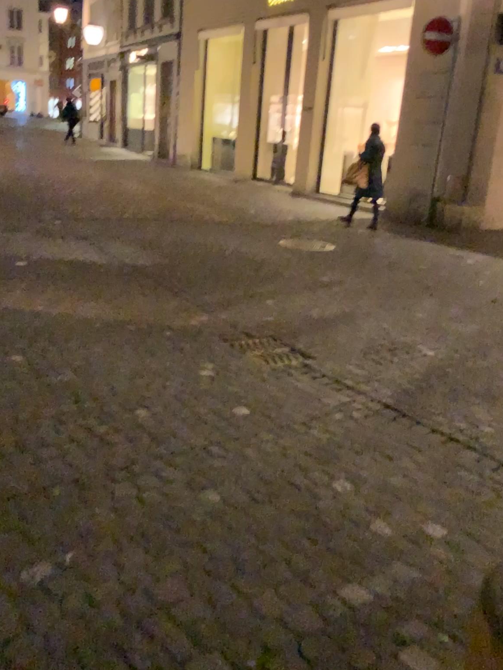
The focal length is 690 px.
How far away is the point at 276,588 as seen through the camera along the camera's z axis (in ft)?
6.59

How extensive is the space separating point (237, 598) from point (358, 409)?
172cm

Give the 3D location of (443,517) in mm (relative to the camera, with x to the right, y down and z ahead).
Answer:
(708, 673, 2514)

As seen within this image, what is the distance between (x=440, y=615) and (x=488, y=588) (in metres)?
0.61

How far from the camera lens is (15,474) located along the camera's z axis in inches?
101

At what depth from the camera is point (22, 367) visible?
365 cm

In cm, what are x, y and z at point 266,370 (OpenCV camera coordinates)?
(9, 21, 400)

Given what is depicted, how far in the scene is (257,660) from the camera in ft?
5.62

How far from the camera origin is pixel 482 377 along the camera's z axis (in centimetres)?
409

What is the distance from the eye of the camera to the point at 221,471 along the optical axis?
2722 mm

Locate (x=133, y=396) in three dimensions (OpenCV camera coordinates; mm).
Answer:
(-582, 305, 3412)

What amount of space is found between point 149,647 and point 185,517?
0.65m

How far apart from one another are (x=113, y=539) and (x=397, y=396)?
2.00 meters

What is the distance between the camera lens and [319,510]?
8.15 feet

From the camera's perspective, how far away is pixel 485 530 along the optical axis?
2.43 meters

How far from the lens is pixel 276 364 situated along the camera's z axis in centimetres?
412

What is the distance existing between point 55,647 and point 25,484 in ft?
2.88

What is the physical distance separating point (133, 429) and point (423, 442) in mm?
1334
